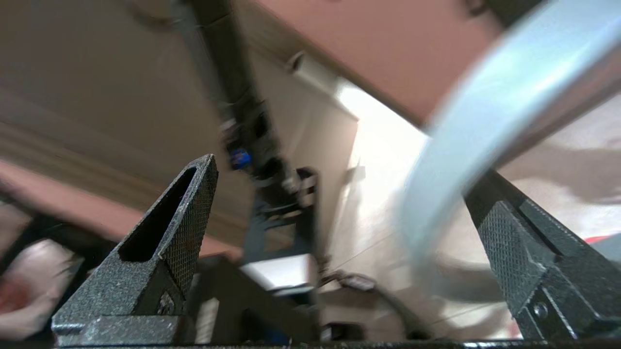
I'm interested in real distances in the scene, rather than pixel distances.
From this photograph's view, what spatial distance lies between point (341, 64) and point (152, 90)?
0.644m

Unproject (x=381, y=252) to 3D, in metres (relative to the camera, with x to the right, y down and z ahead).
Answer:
(0.213, 0.233, 0.966)

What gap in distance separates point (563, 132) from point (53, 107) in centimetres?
126.0

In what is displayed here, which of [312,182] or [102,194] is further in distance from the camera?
[102,194]

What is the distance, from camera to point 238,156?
51.1cm

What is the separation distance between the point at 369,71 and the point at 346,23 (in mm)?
108

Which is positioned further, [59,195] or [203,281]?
[59,195]

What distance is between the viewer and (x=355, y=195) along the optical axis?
123.7cm

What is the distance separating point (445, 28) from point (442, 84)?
0.379ft

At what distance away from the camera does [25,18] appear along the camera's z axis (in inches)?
31.55

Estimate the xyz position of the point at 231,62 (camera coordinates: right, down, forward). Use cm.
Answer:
(-10.7, -15.0, 41.0)

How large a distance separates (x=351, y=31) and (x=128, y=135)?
714 millimetres

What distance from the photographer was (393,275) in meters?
0.879

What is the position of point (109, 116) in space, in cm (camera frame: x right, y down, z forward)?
(-57.9, -17.4, 88.8)

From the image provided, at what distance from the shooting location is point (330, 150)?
4.428 ft

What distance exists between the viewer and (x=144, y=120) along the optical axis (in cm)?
93.6

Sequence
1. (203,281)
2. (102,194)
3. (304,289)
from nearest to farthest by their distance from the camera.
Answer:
(203,281), (304,289), (102,194)

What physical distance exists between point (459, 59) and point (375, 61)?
0.161 metres

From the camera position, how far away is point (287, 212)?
0.609 meters

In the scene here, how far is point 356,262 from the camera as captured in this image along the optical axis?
1043 millimetres

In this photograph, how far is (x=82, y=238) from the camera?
0.250 m

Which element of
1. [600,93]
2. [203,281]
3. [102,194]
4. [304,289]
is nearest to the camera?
[203,281]
